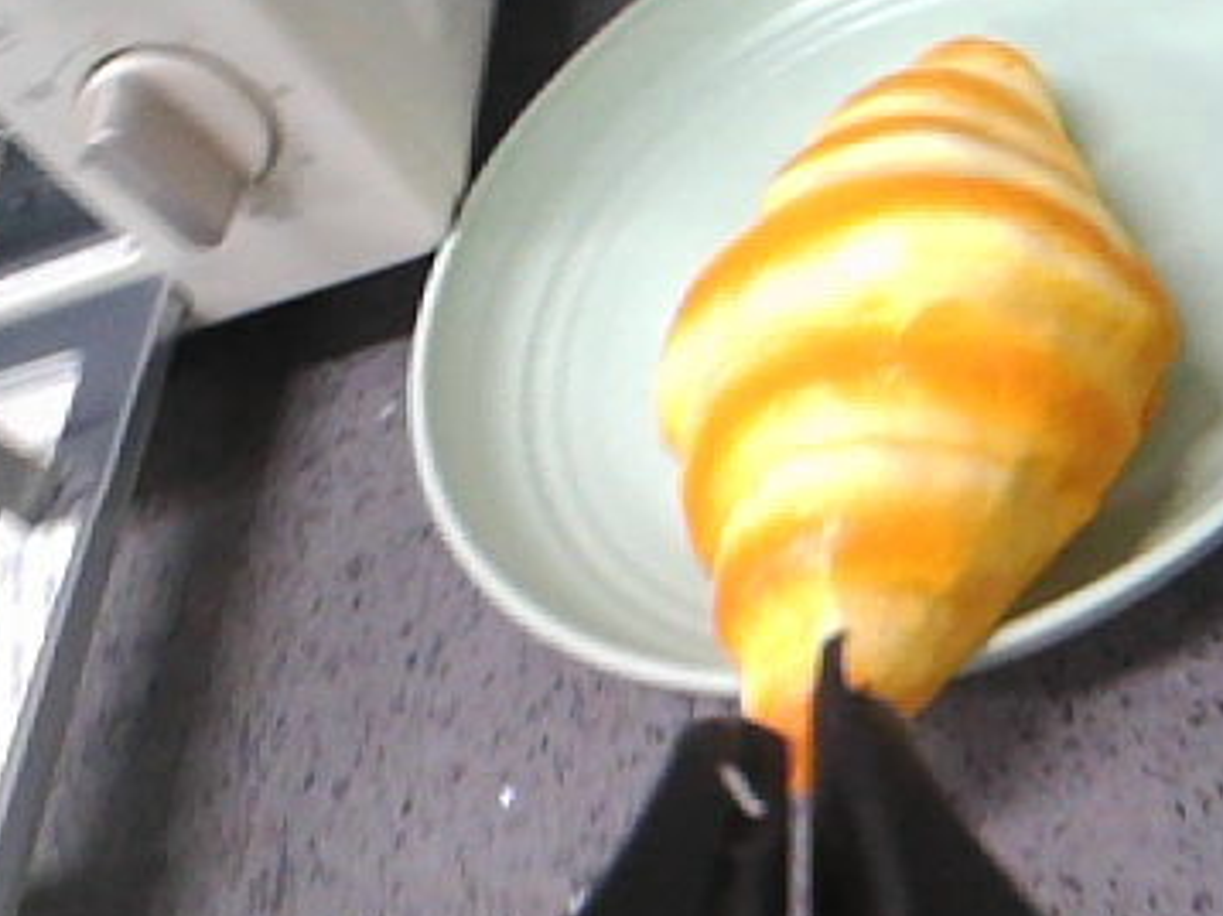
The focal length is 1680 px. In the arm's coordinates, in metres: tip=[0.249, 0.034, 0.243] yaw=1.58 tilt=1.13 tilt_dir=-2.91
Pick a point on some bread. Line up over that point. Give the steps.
Bread: pixel (913, 360)
Where the gripper would land: (802, 839)
Offset right in the image ≈ -0.013 m (measured in the arm's xy plane; from this camera angle, the point appears right of the landing spot)
Offset up in the image ≈ 0.103 m
Image right, in the arm's axes = (cos(yaw), sin(yaw)) = (cos(1.58), sin(1.58)) = (-0.009, 1.000)
Image up, in the arm's axes = (-sin(yaw), cos(yaw)) = (-1.000, -0.009)
Move = offset right × image right + offset up × image up = -0.013 × (-0.009, 1.000) + 0.103 × (-1.000, -0.009) = (-0.103, -0.014) m
Goal = tip + move = (0.249, 0.034) + (-0.103, -0.014) = (0.146, 0.020) m
Distance to move = √((-0.103)² + (-0.014)²) = 0.104 m
Lined up to begin with (within 0.02 m)? 0.104 ≥ 0.02, so no
